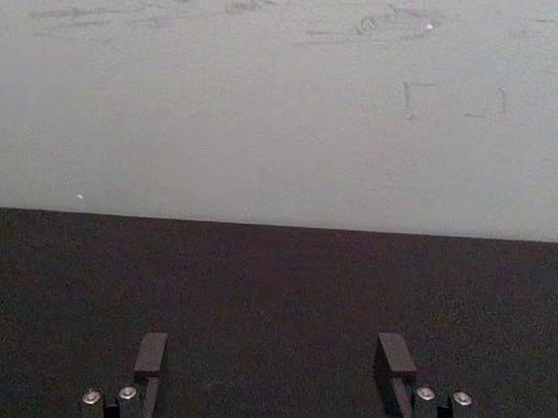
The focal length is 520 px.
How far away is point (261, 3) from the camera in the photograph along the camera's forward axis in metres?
0.327

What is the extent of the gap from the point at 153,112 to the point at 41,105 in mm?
89

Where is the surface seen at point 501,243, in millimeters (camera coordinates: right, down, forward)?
(160, 24, 383)

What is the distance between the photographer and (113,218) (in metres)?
0.408

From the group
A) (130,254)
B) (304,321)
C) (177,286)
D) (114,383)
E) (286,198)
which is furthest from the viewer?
(286,198)

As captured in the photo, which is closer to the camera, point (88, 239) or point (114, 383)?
point (114, 383)

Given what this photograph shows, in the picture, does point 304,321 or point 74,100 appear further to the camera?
point 74,100

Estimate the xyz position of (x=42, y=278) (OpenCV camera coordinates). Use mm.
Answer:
(-160, 47, 341)

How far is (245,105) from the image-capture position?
0.364 m

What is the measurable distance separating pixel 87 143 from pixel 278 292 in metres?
0.190

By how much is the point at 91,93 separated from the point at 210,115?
9.0 centimetres

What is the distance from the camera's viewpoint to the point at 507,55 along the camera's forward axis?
1.086 ft

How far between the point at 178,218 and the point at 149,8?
0.165 metres

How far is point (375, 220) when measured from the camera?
402mm

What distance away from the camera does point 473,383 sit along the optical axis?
0.919ft

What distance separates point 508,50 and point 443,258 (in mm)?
143

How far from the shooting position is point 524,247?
0.378 metres

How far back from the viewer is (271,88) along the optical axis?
35.6 cm

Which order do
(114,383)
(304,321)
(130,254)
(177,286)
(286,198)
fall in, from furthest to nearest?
(286,198), (130,254), (177,286), (304,321), (114,383)

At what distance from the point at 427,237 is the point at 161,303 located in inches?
7.79

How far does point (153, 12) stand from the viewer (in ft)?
1.103

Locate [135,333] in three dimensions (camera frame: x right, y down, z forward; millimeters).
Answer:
(-84, 73, 301)

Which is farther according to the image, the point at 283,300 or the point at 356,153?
the point at 356,153
